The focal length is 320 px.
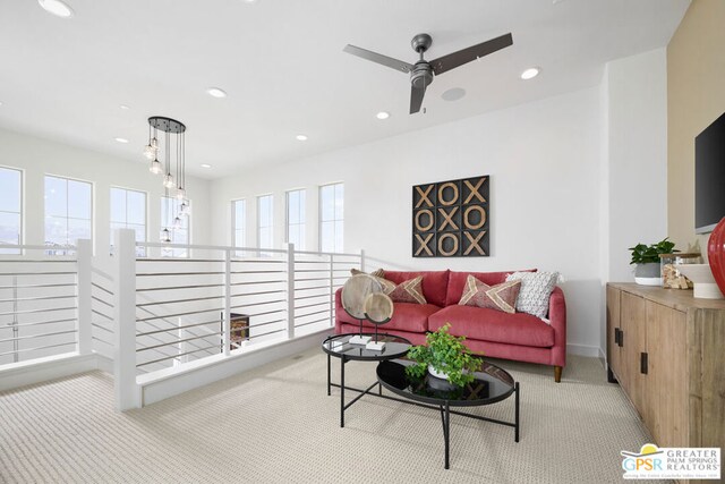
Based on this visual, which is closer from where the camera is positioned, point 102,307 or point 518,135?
point 518,135

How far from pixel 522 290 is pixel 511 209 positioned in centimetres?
112

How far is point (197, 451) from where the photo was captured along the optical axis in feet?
5.52

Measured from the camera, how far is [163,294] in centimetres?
571

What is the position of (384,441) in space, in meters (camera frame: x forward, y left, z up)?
(1.75, -0.12, -1.11)

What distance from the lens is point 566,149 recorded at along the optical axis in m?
3.39

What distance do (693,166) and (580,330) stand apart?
5.87ft

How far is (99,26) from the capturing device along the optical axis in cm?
234

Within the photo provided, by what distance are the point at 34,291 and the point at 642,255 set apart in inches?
272

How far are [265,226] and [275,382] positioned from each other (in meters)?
4.04

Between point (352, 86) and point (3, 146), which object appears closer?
point (352, 86)

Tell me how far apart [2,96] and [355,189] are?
13.5 feet

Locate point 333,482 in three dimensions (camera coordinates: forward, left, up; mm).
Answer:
(1440, 132, -1097)

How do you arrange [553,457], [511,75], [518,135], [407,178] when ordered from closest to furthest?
[553,457]
[511,75]
[518,135]
[407,178]

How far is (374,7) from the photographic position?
2.20m

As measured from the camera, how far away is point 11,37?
245 cm

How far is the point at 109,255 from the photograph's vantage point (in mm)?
5125

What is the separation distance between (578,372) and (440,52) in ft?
9.84

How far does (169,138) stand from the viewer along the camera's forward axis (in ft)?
15.0

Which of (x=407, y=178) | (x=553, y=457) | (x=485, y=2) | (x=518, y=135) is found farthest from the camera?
(x=407, y=178)

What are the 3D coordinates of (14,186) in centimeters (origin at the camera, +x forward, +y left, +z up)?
(441, 487, 78)

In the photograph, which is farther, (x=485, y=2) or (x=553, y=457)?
(x=485, y=2)

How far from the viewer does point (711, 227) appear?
5.96ft
